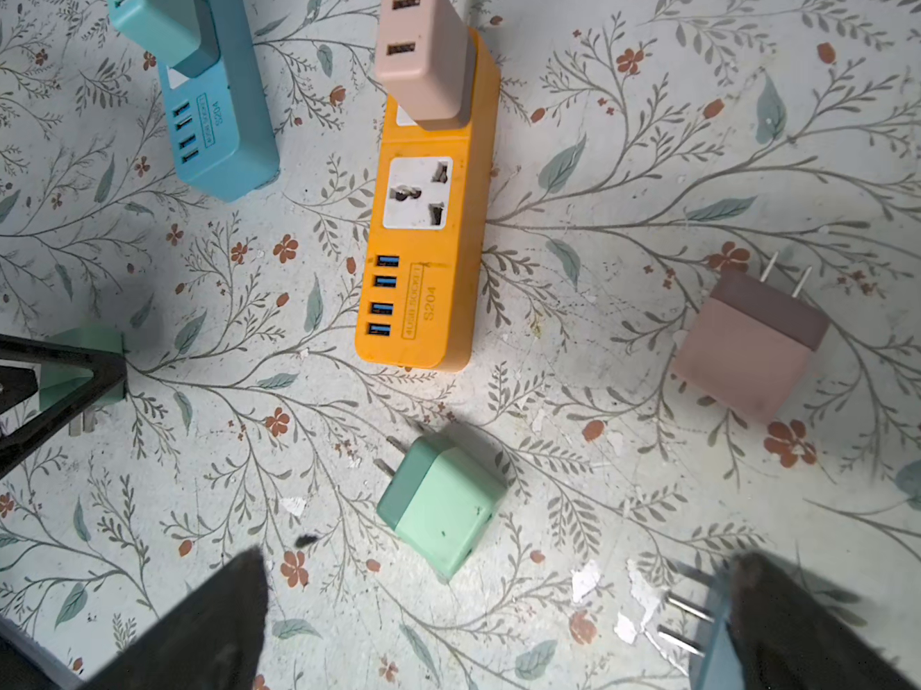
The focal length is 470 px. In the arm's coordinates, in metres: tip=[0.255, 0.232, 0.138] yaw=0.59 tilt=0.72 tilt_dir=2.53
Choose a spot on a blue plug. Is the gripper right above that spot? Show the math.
Blue plug: at (712, 670)
Spot straight below the gripper: (580, 483)
Offset right in the image ≈ 0.048 m
Offset up in the image ≈ -0.055 m
Image right, in the arm's axes = (cos(yaw), sin(yaw)) = (cos(0.59), sin(0.59)) = (0.831, 0.556)
Image up, in the arm's axes = (-sin(yaw), cos(yaw)) = (-0.556, 0.831)
Move = offset right × image right + offset up × image up = 0.048 × (0.831, 0.556) + (-0.055) × (-0.556, 0.831) = (0.070, -0.019) m
New position = tip + move = (0.255, 0.232) + (0.070, -0.019) = (0.325, 0.213) m
Length of the move = √(0.070² + (-0.019)²) = 0.073 m
Lined up (within 0.02 m)? 0.073 ≥ 0.02, so no
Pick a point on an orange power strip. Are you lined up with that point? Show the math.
Orange power strip: at (428, 230)
Spot straight below the gripper: (580, 483)
Offset right in the image ≈ -0.063 m
Offset up in the image ≈ 0.109 m
Image right, in the arm's axes = (cos(yaw), sin(yaw)) = (cos(0.59), sin(0.59)) = (0.831, 0.556)
Image up, in the arm's axes = (-sin(yaw), cos(yaw)) = (-0.556, 0.831)
Move = offset right × image right + offset up × image up = -0.063 × (0.831, 0.556) + 0.109 × (-0.556, 0.831) = (-0.113, 0.056) m
New position = tip + move = (0.255, 0.232) + (-0.113, 0.056) = (0.142, 0.288) m
Length of the move = √((-0.113)² + 0.056²) = 0.126 m
Lined up (within 0.02 m)? 0.126 ≥ 0.02, so no
